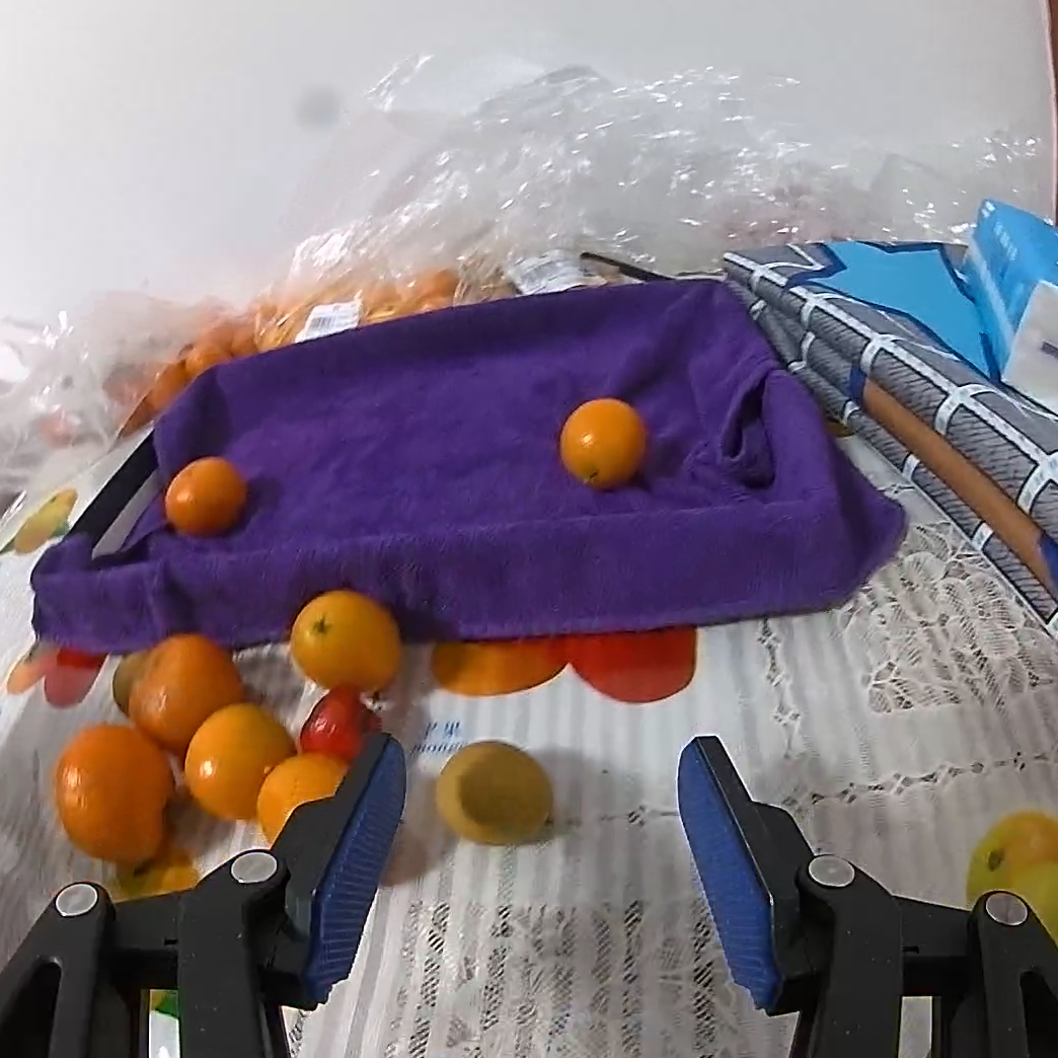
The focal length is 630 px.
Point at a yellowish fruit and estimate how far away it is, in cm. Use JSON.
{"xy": [496, 792], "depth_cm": 14.1}
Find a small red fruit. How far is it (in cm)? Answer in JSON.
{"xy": [333, 722], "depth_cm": 16.2}
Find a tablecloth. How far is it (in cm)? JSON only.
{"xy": [884, 711], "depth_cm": 15.3}
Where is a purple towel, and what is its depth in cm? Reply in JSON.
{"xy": [448, 438], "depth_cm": 28.5}
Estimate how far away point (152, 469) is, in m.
0.31
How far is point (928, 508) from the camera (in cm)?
20.4
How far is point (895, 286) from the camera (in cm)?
25.9
